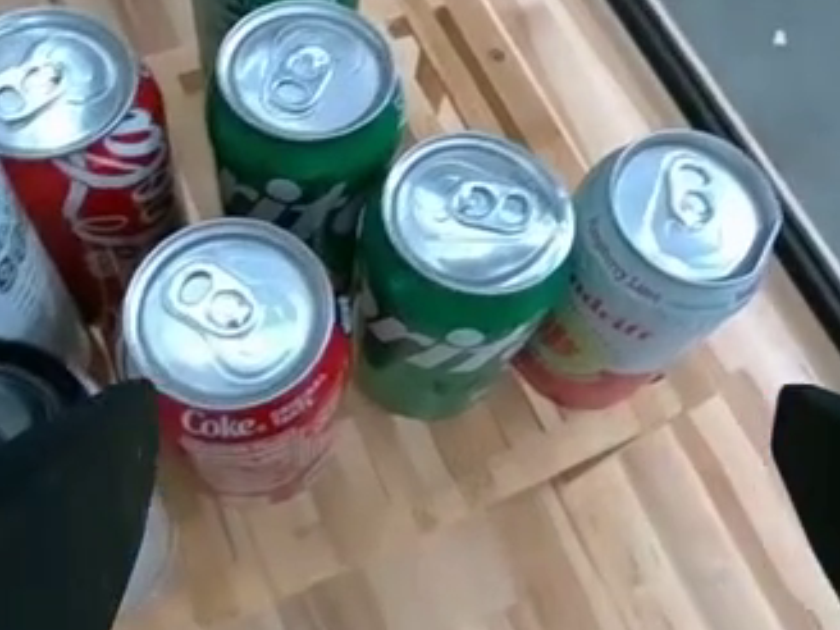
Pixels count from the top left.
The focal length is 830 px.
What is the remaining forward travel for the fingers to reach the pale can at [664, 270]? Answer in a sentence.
Projected onto the approach axis, the distance from the fingertips to the pale can at [664, 270] comes to 5.2 in.
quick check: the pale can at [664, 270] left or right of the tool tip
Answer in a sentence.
The pale can at [664, 270] lies to the gripper's right.
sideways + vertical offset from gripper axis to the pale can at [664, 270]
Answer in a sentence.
The alignment correction needed for the pale can at [664, 270] in gripper coordinates is 2.5 in to the right and 1.2 in down.
